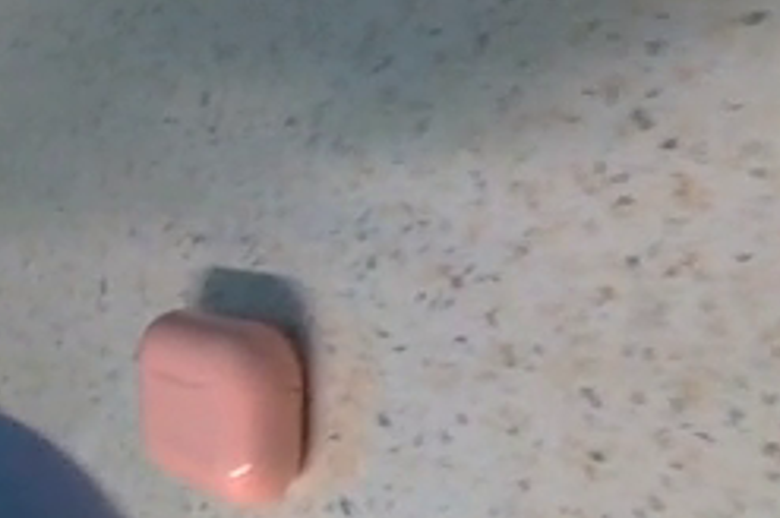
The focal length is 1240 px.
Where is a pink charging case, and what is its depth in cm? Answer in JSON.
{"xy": [219, 377], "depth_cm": 29.6}
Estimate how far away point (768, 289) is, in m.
0.197
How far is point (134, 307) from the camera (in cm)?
37.6
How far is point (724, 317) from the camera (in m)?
0.204
